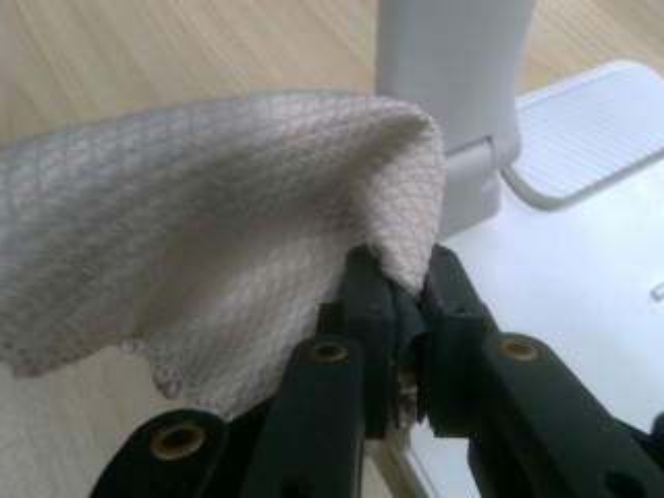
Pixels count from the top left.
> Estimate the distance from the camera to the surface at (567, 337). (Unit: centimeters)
12.6
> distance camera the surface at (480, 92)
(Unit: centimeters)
10.5
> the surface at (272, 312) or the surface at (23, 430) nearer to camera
surface at (272, 312)
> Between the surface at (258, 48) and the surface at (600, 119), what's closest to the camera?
surface at (600, 119)
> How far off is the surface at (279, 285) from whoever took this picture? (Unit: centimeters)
9.2
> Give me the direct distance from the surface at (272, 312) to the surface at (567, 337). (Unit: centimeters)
8.7
